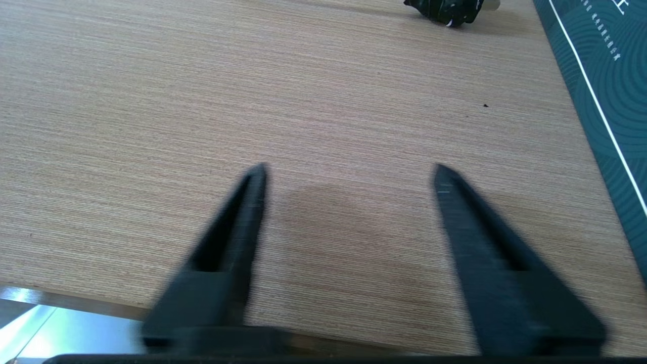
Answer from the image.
What distance is point (83, 308) from the camera at? A rough figure will do.
=> 110 millimeters
What's the depth of point (47, 279) in this frame? A rough figure will do.
=> 112 millimeters
How far away from the viewer does point (82, 275) sit? A rough figure will do.
=> 114 millimeters
What is the Euclidean distance between point (47, 279) and point (454, 322)? A rough figure will do.
=> 142 millimeters
What's the camera depth reading for point (454, 322)? A rough figure will do.
=> 114 millimeters
Camera distance of point (578, 61)? A rough figure will do.
=> 185 millimeters
Please compute the straight-line distance between point (578, 61) and point (83, 308). A rough figure will do.
=> 264 millimeters
